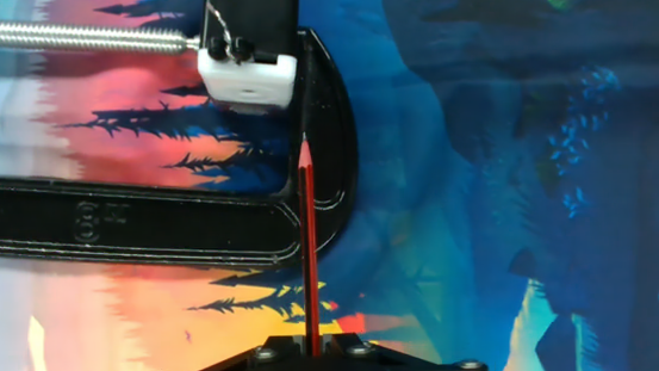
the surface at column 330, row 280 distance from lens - 32.2 cm
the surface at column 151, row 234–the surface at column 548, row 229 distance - 24.2 cm
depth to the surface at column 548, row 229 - 34.2 cm
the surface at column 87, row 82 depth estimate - 31.6 cm
